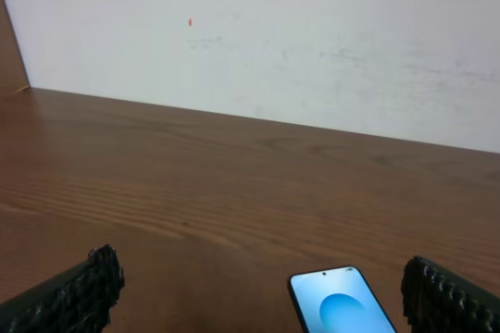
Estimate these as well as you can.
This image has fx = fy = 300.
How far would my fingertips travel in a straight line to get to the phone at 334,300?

20.2 cm

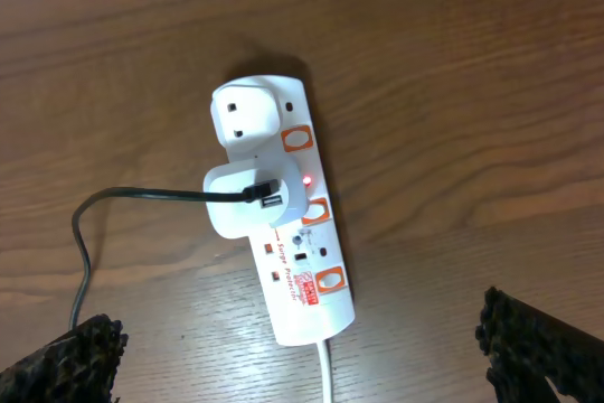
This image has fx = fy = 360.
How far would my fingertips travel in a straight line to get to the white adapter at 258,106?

19.0 cm

